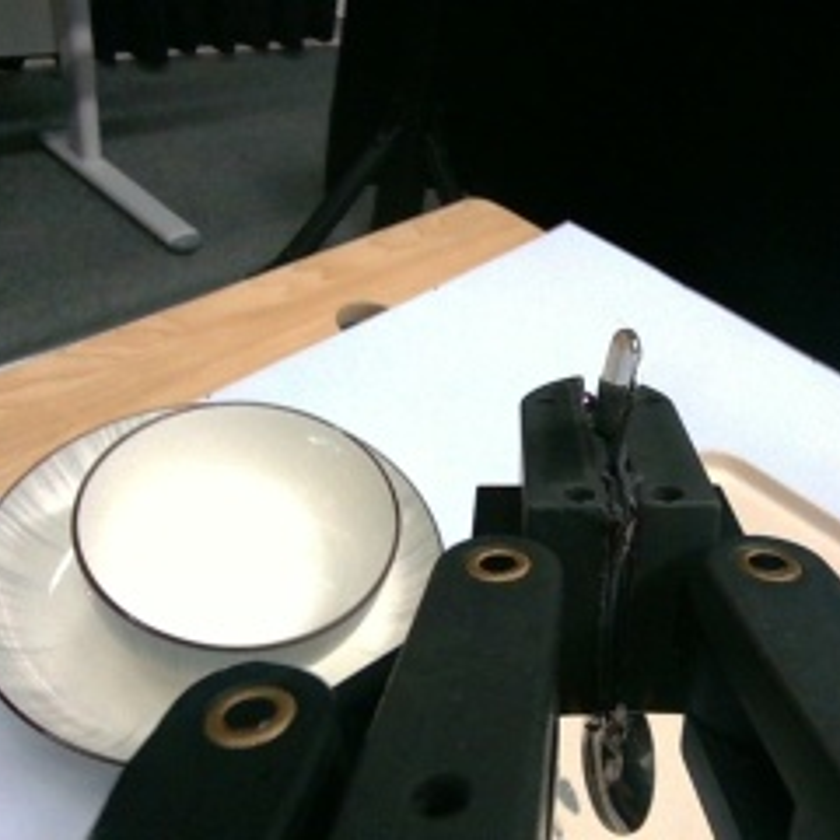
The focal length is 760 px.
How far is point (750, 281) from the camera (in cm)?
107.7
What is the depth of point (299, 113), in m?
2.215
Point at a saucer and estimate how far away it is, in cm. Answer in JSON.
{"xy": [82, 673], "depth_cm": 27.8}
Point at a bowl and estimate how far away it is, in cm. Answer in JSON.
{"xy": [236, 509], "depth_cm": 31.4}
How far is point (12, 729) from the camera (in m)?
0.268
